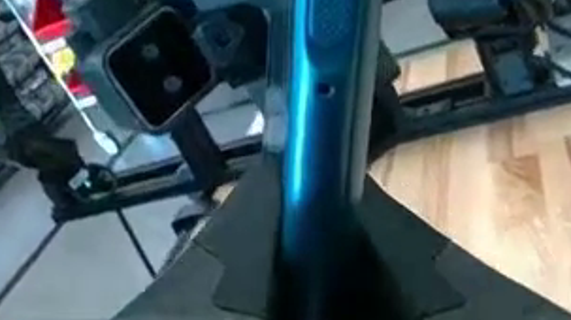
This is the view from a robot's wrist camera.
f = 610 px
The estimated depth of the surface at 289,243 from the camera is 7.6 centimeters.
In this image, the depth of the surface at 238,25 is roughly 24.1 centimeters.
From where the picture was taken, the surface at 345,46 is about 6.7 centimeters away.
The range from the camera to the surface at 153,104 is 26.6 centimeters.
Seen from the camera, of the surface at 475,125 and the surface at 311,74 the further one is the surface at 475,125.
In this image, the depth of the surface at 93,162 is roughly 86.4 centimeters.
